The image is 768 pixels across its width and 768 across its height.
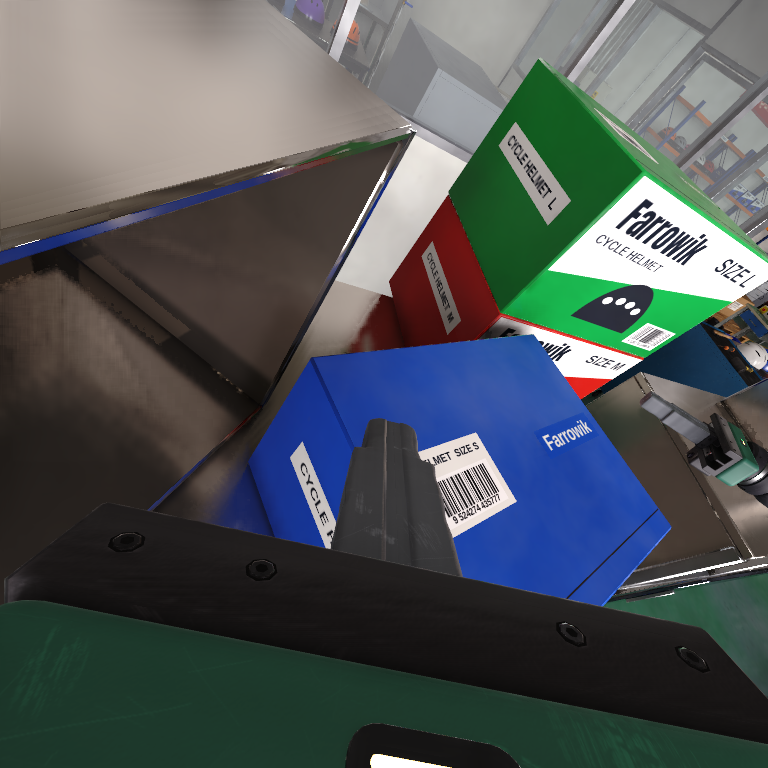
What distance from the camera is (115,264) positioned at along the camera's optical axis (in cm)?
41.1

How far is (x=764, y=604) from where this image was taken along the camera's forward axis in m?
3.105

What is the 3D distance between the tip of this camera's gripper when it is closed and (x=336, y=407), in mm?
97

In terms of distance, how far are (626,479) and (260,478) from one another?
0.358m

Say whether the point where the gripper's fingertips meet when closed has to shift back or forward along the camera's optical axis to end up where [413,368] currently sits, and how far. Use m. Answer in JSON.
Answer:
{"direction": "forward", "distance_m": 0.152}

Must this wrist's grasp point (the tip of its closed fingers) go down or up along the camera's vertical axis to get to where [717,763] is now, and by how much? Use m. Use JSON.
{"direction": "down", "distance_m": 0.018}

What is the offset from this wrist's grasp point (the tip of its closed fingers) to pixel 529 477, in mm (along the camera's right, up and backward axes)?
(117, -48, -147)

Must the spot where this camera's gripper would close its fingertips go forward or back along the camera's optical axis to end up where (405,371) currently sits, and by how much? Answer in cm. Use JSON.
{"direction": "forward", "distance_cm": 14.5}

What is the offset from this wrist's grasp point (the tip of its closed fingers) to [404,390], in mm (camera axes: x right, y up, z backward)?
(15, 23, -132)

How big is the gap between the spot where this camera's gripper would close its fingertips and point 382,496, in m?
0.070

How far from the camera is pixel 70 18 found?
0.127 meters

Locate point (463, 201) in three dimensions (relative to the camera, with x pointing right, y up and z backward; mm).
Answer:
(108, 248, -552)

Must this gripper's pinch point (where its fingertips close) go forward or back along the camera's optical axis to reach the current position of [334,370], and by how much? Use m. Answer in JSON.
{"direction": "forward", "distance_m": 0.108}

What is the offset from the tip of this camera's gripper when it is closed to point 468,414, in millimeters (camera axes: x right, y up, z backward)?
(69, 3, -154)

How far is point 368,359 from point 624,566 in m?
0.265

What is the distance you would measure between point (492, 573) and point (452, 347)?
0.196 metres

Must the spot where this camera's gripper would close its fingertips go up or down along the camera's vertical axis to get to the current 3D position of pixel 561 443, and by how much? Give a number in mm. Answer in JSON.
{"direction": "down", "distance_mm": 28}

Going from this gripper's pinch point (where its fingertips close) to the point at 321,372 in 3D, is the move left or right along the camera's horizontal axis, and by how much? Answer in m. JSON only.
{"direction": "left", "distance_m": 0.045}

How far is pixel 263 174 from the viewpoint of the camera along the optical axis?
13.6 centimetres

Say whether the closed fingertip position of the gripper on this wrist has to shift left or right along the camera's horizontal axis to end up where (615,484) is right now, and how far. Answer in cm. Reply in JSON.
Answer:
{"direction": "right", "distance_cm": 21.9}
